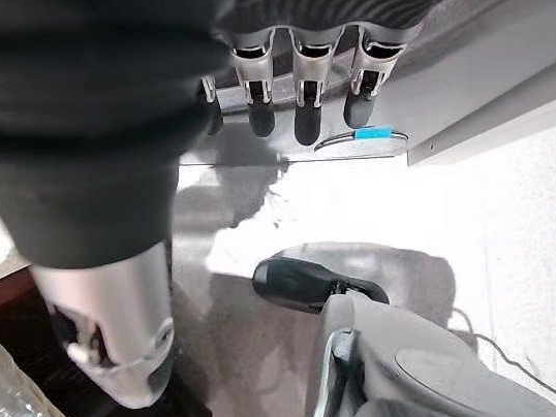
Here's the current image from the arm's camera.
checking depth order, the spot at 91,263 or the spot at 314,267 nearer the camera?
The spot at 91,263

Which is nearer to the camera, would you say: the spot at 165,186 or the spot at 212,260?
The spot at 165,186

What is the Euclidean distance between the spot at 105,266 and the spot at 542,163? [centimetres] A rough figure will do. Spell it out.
Sixty-five centimetres

